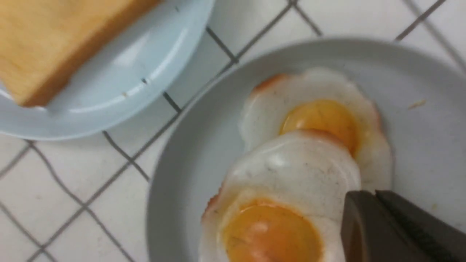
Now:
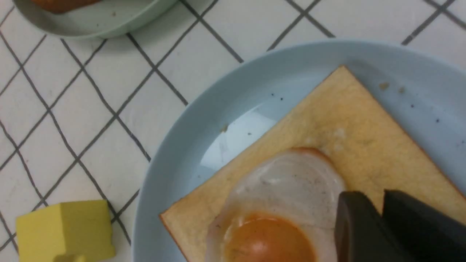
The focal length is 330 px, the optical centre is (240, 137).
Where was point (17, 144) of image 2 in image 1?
out of view
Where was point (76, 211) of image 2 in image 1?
out of view
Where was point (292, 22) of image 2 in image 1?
out of view
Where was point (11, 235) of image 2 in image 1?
out of view
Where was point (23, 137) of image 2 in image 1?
out of view
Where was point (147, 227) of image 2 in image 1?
out of view
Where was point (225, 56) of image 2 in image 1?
out of view
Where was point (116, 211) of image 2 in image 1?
out of view
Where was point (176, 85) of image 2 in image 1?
out of view
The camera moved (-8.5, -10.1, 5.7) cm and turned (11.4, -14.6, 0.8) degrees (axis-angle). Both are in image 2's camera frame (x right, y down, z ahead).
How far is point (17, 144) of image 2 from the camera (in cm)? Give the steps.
In image 1: out of view, so can't triangulate
Estimated depth: about 24.7 cm
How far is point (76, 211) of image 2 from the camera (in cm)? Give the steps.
In image 1: out of view, so can't triangulate
Estimated depth: about 18.6 cm
